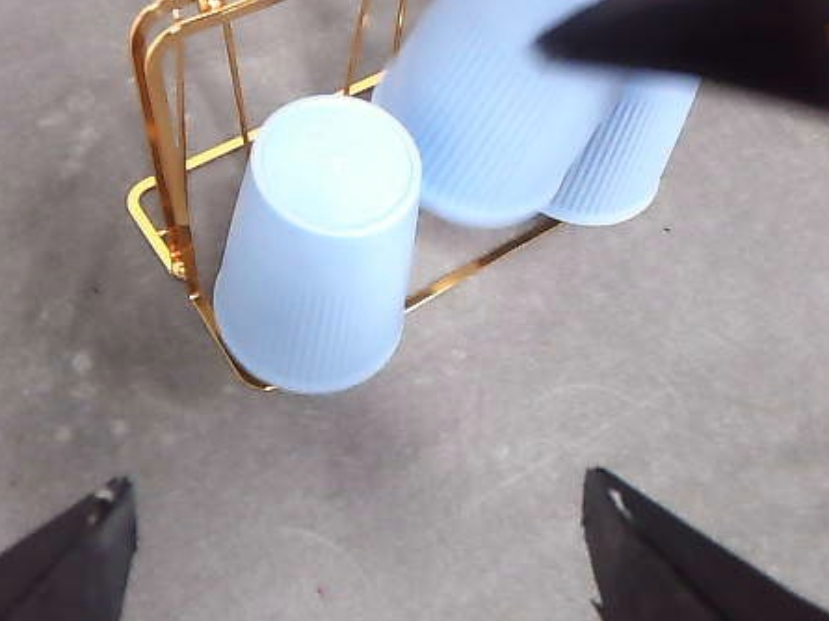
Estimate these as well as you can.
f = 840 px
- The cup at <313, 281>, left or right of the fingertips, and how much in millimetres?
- Left 15 mm.
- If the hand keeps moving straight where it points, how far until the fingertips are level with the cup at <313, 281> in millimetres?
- Approx. 127 mm.
